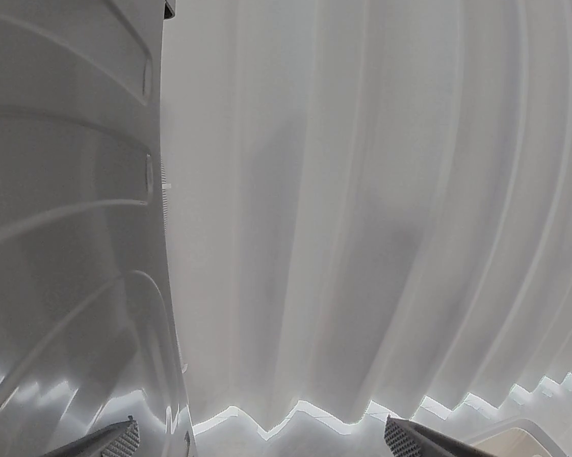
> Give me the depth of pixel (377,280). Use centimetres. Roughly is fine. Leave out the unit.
52
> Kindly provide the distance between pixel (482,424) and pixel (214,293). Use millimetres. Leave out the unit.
941
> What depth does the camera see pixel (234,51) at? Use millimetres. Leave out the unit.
417
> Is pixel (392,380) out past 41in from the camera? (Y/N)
N
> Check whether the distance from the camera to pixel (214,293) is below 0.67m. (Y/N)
Y
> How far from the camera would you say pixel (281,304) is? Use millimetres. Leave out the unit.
458
